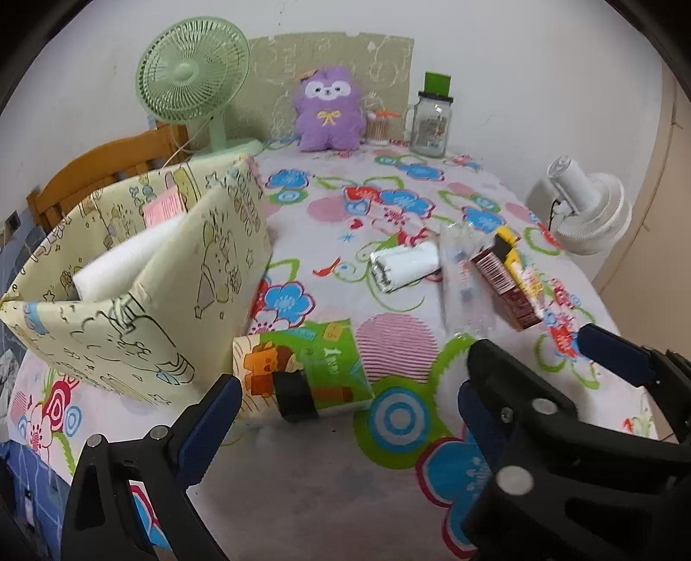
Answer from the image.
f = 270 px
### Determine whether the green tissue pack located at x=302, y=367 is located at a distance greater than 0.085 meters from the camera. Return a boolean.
true

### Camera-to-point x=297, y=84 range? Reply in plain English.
The z-distance from the camera to point x=297, y=84 is 0.450 meters.

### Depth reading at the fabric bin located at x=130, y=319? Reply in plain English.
Seen from the camera, the fabric bin located at x=130, y=319 lies at a depth of 0.066 meters.

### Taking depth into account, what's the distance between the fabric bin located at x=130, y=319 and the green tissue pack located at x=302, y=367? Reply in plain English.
The vector from the fabric bin located at x=130, y=319 to the green tissue pack located at x=302, y=367 has a length of 0.087 meters.

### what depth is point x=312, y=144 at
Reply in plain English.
Point x=312, y=144 is at a depth of 0.444 meters.

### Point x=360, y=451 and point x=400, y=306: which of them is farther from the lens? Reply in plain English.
As for point x=360, y=451 and point x=400, y=306, the farther away is point x=400, y=306.

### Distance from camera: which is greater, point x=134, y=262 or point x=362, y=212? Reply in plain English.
Between point x=134, y=262 and point x=362, y=212, the greater distance from the camera belongs to point x=362, y=212.

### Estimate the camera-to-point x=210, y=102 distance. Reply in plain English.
The distance between the lens and point x=210, y=102 is 0.313 meters.

